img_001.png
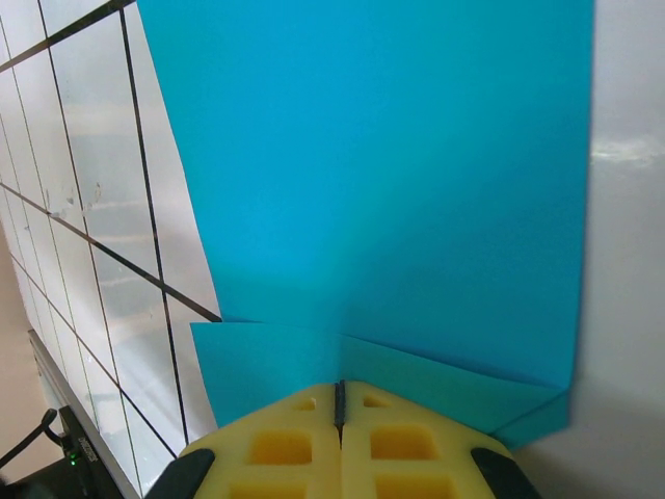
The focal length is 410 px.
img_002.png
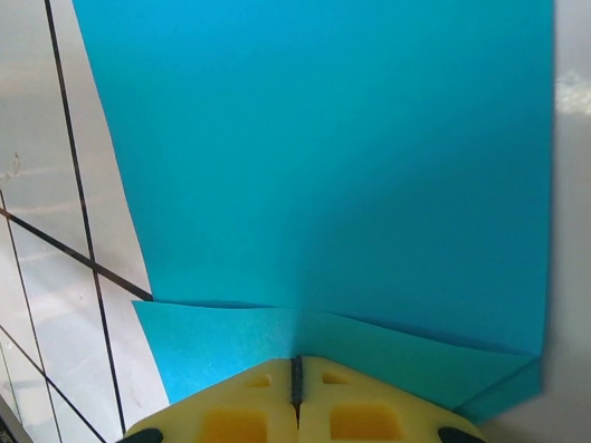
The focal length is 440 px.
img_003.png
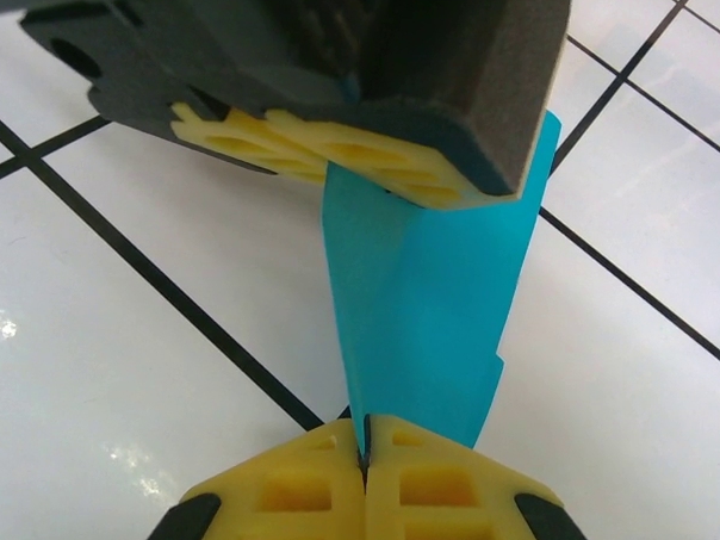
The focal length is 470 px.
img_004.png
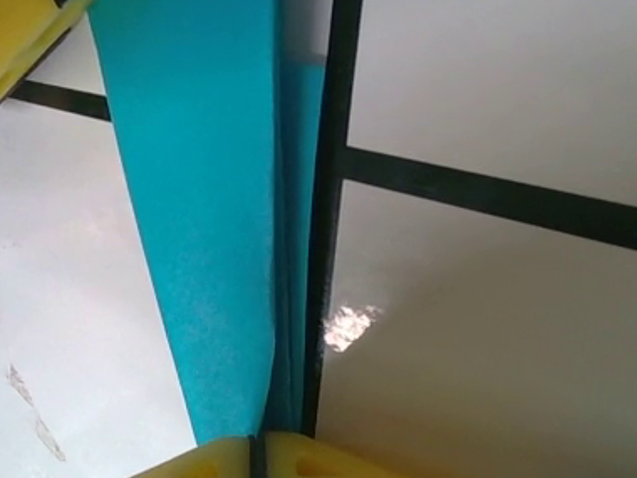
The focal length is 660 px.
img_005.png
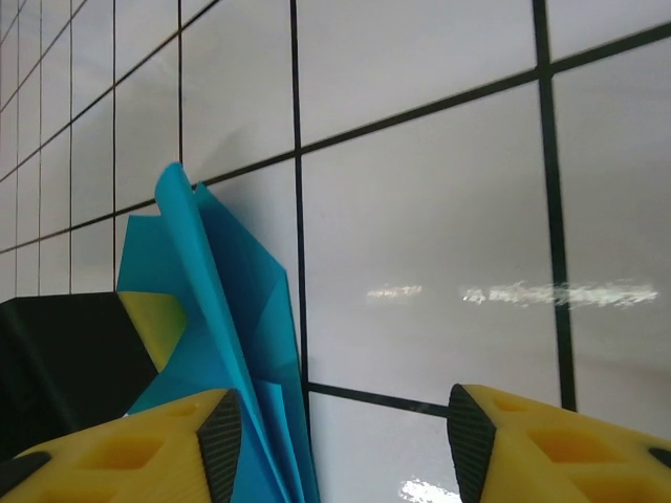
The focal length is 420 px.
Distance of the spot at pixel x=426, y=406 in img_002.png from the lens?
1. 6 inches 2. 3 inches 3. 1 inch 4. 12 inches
2
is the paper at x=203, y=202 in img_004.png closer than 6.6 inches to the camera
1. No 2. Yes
2
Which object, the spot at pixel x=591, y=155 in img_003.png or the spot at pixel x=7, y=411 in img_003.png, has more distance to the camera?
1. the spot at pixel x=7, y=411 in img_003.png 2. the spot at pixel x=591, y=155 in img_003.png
2
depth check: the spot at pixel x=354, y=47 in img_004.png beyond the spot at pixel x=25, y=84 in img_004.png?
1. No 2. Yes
1
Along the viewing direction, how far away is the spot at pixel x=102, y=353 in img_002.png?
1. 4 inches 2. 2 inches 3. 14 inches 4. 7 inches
4
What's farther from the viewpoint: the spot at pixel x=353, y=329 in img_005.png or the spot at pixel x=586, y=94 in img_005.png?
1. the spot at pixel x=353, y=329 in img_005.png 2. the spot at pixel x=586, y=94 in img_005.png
1
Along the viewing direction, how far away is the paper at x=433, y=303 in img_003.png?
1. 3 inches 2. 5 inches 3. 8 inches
2
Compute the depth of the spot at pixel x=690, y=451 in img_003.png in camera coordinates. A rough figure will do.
5 inches
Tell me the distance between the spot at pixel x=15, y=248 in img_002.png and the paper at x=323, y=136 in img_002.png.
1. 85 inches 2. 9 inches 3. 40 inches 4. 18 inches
2
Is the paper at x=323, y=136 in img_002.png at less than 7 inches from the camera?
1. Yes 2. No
1
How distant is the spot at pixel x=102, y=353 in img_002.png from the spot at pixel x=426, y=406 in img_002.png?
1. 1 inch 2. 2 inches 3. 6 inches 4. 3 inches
3
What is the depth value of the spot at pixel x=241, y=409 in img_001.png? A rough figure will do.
5 inches
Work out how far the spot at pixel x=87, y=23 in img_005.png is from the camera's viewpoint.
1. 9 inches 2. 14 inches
2
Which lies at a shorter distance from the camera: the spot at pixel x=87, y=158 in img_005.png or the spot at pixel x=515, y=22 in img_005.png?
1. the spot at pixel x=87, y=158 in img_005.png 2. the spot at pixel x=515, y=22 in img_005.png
2
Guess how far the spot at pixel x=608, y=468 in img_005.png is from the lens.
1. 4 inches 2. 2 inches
2
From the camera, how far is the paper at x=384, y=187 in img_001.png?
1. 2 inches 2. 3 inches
2
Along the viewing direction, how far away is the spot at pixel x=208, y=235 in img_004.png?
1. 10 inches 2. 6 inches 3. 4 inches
3
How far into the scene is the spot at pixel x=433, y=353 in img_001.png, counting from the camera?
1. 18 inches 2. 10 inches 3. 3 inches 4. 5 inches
3
